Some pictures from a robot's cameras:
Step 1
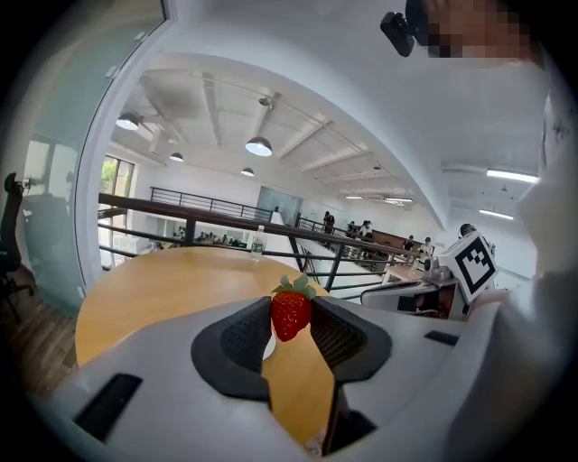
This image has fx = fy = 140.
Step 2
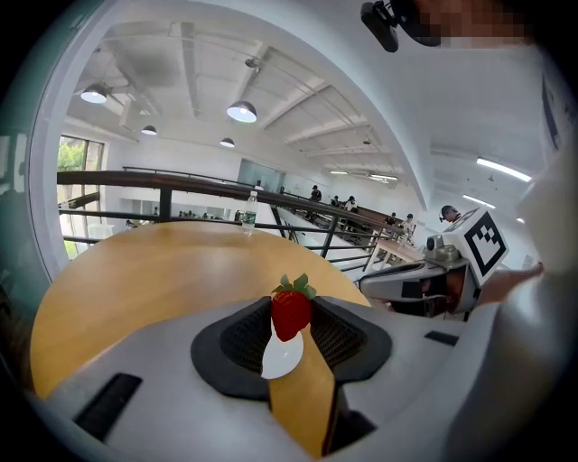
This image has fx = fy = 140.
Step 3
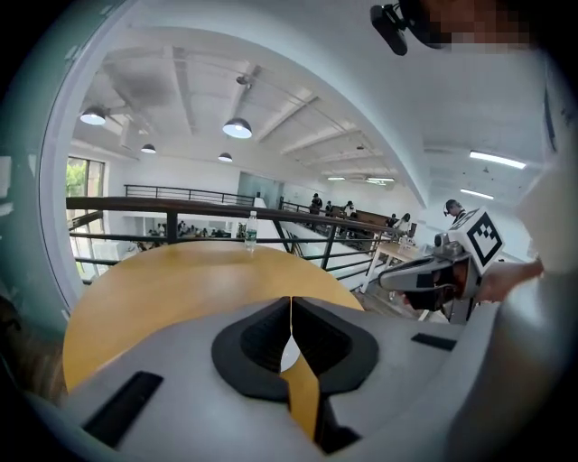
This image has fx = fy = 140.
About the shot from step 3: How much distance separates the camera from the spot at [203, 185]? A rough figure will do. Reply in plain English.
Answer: Around 5.3 m.
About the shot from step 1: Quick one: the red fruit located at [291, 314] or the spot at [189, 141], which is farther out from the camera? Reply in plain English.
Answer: the spot at [189, 141]
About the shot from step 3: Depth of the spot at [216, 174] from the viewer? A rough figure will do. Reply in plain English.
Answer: About 5.5 m.
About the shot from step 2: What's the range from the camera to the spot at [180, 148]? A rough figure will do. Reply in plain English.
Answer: I'd estimate 4.2 m.
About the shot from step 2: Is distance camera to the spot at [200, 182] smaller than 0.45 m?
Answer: no
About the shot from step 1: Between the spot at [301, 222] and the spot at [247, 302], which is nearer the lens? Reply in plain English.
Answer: It's the spot at [247, 302].
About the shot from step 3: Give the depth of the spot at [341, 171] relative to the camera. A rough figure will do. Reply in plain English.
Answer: 6.2 m, roughly.
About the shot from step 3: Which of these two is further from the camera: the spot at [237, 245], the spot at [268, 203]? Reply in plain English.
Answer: Probably the spot at [268, 203].
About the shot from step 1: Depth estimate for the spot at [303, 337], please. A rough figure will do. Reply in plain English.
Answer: It's about 0.4 m away.
